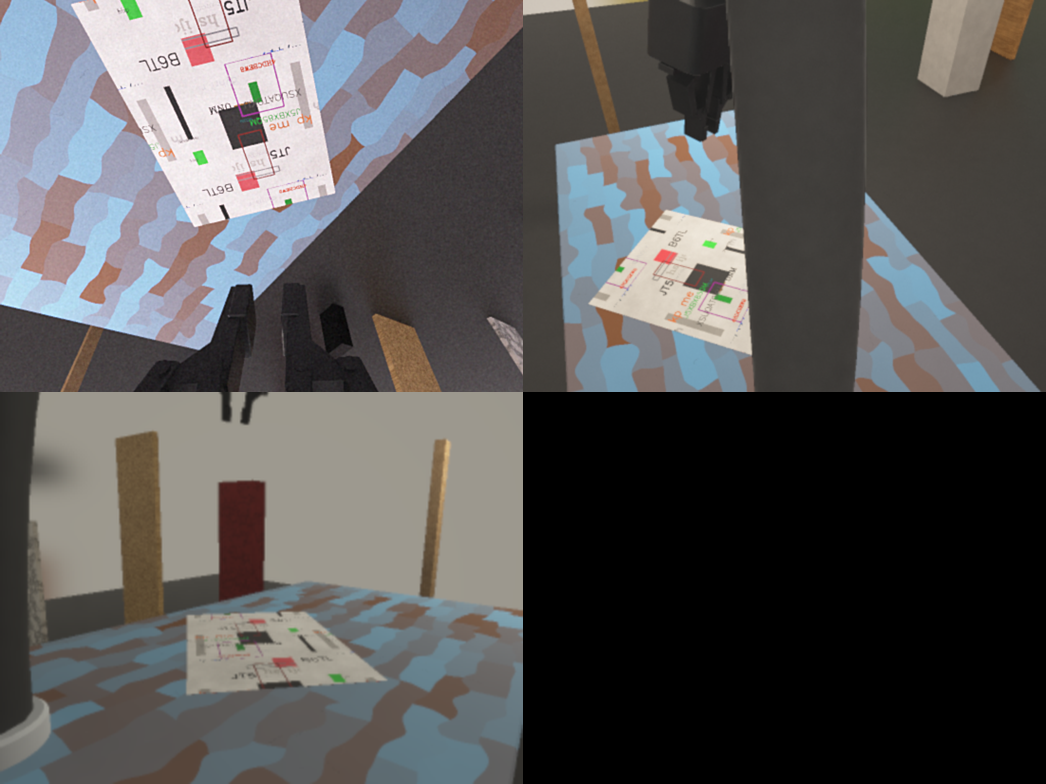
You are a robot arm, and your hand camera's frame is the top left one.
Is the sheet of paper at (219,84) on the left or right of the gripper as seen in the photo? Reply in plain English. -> With the gripper as reference, the sheet of paper at (219,84) sits to the left.
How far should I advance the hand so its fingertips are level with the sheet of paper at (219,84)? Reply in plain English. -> The approach depth from the fingertips to the sheet of paper at (219,84) is about 26 cm.
